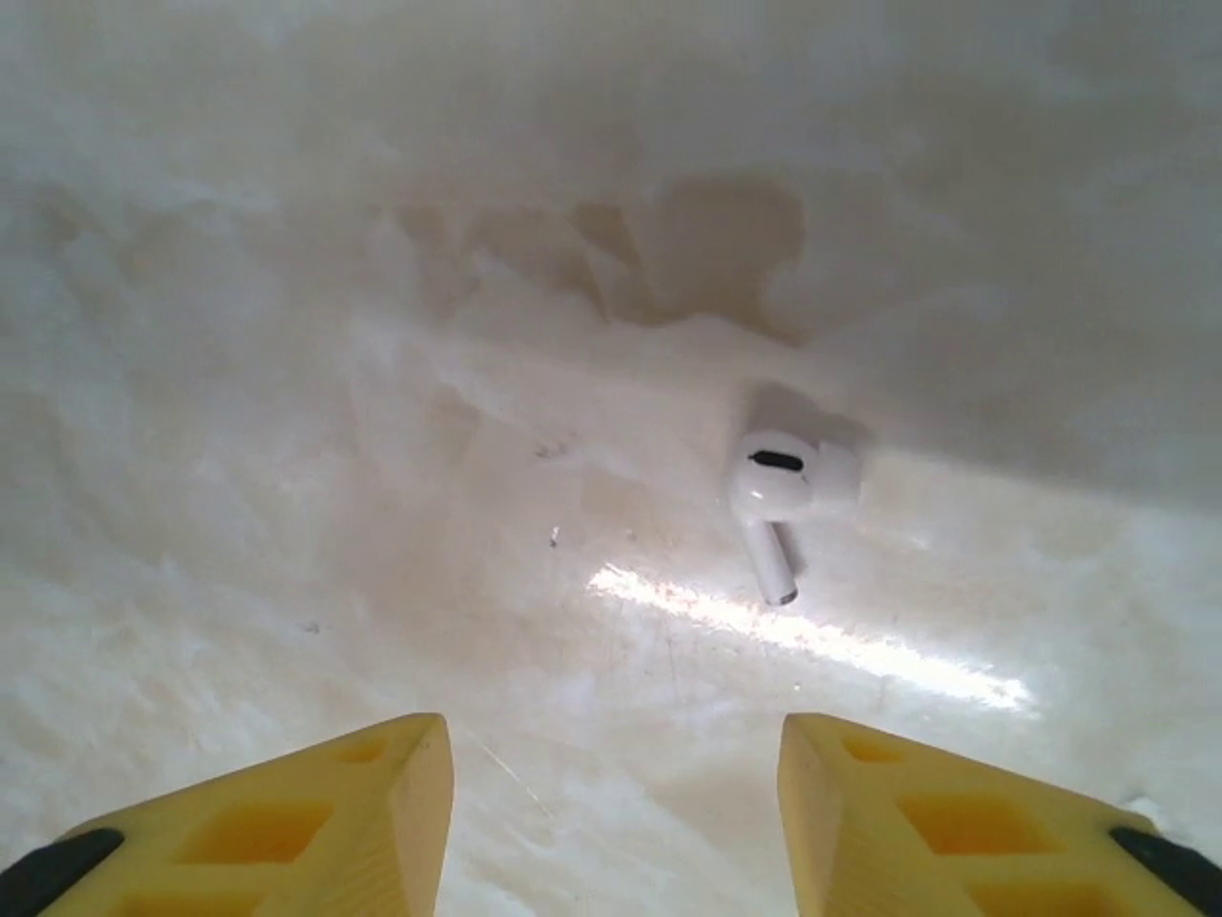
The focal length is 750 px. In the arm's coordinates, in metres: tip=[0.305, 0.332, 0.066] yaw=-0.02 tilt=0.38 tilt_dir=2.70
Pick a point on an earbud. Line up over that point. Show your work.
Earbud: at (783, 476)
Where the gripper would land: (716, 566)
Error right in the picture ≈ 0.013 m
Error up in the picture ≈ 0.021 m
Picture right, in the arm's axes = (cos(yaw), sin(yaw)) = (cos(-0.02), sin(-0.02)) = (1.000, -0.020)
Picture up, in the arm's axes = (-sin(yaw), cos(yaw)) = (0.020, 1.000)
Move = error right × picture right + error up × picture up = 0.013 × (1.000, -0.020) + 0.021 × (0.020, 1.000) = (0.013, 0.021) m
Target = tip + move = (0.305, 0.332) + (0.013, 0.021) = (0.318, 0.353) m
Distance to move = √(0.013² + 0.021²) = 0.025 m
Lined up to begin with (within 0.02 m)? 0.025 ≥ 0.02, so no
